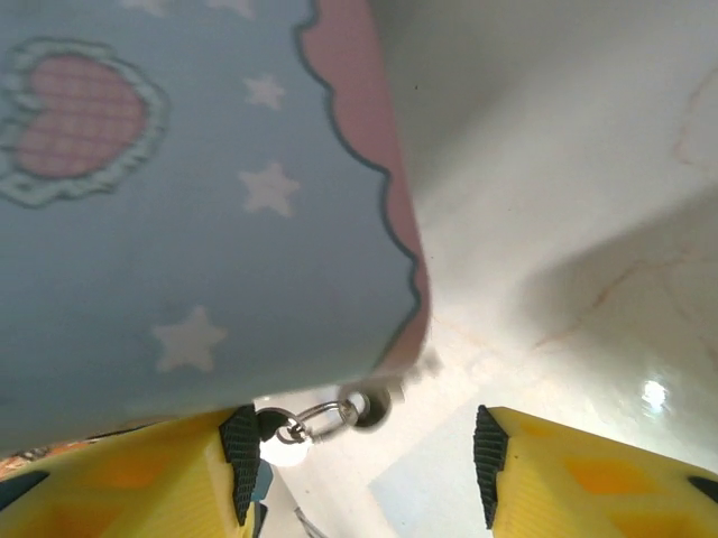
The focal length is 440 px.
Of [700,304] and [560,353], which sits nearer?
[700,304]

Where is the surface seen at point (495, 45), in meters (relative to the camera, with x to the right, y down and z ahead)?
(0.025, -0.040, 0.079)

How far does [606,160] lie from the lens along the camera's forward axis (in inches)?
2.86

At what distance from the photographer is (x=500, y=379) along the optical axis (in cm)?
12.3

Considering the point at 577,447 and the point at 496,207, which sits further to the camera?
the point at 496,207

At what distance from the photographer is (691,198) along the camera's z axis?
6.5 centimetres

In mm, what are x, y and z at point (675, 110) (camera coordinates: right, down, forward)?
(45, -22, 62)

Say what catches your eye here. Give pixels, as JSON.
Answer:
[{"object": "small metal ring", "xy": [320, 418]}]

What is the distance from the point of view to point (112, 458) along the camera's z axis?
0.231ft

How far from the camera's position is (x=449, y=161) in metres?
0.101

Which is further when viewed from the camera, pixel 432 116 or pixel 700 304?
pixel 432 116

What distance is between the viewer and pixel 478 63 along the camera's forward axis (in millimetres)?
83

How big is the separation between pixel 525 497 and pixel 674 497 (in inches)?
0.81

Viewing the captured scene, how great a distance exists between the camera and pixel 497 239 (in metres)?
0.100

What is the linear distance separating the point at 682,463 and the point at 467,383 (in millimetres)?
72

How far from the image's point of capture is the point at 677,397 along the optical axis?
0.082m

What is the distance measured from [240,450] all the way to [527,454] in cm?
5.7
